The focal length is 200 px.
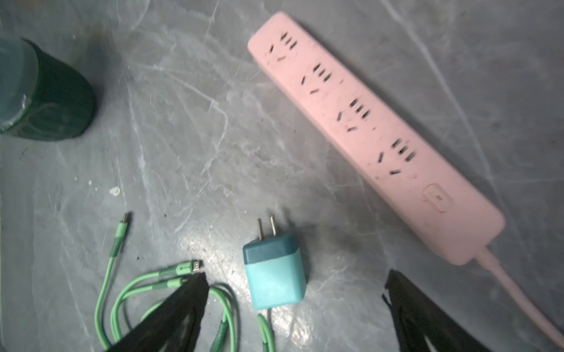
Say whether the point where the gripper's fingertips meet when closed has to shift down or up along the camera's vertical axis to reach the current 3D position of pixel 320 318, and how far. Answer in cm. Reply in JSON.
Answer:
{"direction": "down", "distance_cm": 6.1}

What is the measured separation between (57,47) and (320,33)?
35.8 cm

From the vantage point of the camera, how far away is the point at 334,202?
0.172 m

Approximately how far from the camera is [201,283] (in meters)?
0.091

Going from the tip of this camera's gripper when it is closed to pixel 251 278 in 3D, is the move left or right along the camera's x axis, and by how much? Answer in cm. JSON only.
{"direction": "left", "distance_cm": 3.0}

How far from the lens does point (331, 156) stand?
17.9cm

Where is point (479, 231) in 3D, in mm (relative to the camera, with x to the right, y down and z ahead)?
(120, 36, 126)

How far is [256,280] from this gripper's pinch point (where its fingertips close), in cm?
6.3

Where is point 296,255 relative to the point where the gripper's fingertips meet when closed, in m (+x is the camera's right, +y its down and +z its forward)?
(0.004, 0.009, 0.056)

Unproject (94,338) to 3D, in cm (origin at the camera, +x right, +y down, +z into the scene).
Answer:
(-19.3, 15.3, 19.5)

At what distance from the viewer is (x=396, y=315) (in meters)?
0.087

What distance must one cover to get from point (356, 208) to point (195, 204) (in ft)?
0.503

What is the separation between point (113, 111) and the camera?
0.235 m

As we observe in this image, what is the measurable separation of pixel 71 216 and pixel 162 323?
0.259 meters

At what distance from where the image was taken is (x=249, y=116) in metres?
0.200

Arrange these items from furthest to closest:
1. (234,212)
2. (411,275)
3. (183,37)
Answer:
(183,37) > (234,212) > (411,275)

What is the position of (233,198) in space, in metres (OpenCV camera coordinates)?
(-0.055, 0.024, 0.191)

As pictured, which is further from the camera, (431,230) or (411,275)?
(411,275)

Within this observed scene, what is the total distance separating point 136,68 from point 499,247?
39.1 centimetres

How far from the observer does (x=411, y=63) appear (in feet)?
0.587

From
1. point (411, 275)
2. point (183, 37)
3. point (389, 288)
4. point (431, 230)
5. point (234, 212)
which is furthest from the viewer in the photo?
point (183, 37)

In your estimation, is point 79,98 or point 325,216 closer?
point 325,216

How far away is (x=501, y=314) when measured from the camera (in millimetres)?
139

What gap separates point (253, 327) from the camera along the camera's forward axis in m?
0.170

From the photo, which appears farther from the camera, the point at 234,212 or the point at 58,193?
the point at 58,193

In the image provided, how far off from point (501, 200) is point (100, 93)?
0.421 metres

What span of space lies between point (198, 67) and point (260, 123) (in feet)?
0.335
